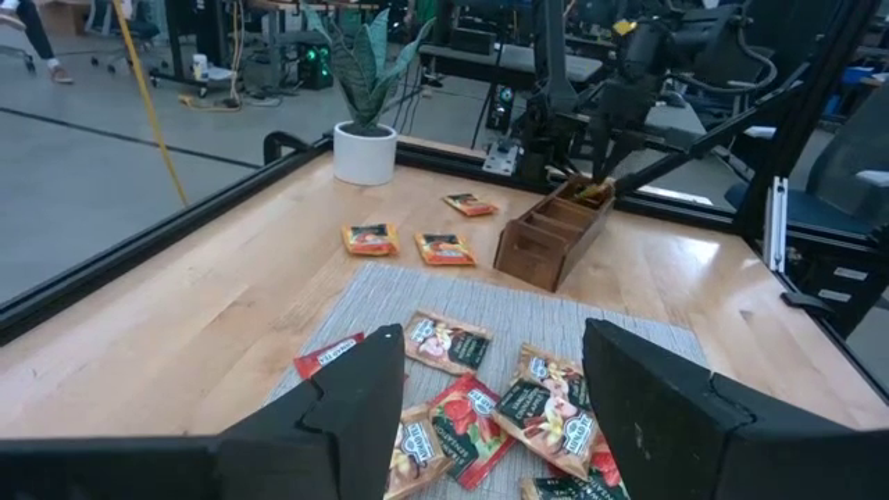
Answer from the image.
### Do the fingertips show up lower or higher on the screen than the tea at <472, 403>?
Higher.

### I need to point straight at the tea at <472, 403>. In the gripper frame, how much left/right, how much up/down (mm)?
Right 7 mm and down 155 mm.

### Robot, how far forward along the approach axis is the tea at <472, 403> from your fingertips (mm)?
About 171 mm.

